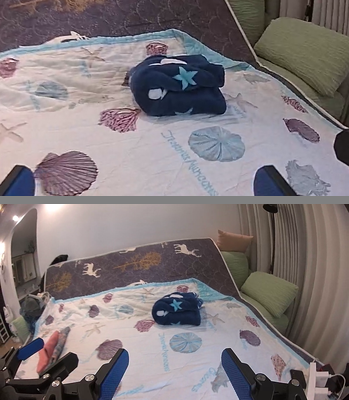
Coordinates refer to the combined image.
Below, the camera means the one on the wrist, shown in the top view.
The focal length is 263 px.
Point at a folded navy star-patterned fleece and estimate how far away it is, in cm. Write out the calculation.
Location: (180, 90)
Opposite edges: (129, 86), (224, 83)
Apparent size = √((224 - 129)² + (86 - 83)²) = 95 px
Actual size ≈ 20.1 cm
Distance from the camera = focal length · actual size / apparent size = 263 · 20.1 / 95 = 55.6 cm
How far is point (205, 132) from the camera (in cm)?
48.9
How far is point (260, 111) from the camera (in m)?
0.612
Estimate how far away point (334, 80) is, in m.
0.823
